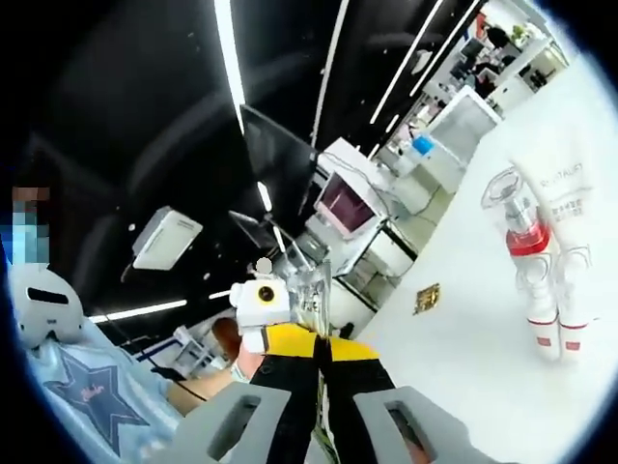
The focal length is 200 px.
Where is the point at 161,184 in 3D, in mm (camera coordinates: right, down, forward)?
(-1814, -651, 1704)

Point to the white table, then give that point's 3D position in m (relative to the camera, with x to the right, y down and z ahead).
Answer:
(463, 348), at (0.180, 0.136, 0.187)

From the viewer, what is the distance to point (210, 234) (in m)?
3.017

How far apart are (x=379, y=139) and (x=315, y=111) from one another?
2074 mm

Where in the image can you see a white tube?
(567, 193)

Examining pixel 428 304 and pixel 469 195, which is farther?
pixel 469 195

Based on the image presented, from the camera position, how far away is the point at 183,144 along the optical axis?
1627 millimetres

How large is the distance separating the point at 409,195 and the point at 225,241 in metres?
3.293

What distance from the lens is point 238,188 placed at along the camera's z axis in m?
2.834

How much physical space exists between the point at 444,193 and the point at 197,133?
3.515 metres

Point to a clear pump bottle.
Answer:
[521,227]

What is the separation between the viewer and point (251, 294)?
0.249m

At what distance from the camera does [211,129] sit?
1.776m

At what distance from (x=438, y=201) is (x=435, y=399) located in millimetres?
3253

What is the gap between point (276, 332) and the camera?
145mm

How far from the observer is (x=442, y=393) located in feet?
0.517

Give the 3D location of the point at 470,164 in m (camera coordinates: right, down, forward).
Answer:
(0.609, -0.317, 0.633)

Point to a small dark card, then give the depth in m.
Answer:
(426, 298), 0.358 m

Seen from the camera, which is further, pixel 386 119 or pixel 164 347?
pixel 386 119

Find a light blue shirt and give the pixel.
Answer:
(92,391)

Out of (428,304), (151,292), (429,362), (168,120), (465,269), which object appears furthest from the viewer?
(151,292)

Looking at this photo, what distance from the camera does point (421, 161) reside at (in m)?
2.543
